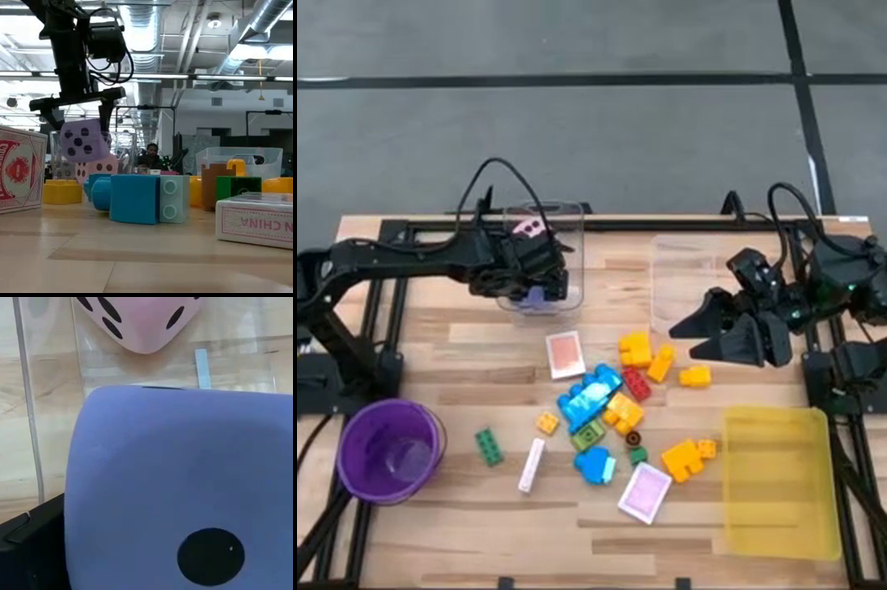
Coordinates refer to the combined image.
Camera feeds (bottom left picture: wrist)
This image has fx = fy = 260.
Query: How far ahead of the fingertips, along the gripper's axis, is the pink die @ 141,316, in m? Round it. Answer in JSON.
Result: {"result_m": 0.05}
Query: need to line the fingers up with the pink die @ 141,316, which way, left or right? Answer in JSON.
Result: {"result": "left"}
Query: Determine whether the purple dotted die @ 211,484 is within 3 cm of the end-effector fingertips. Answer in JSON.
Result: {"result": false}
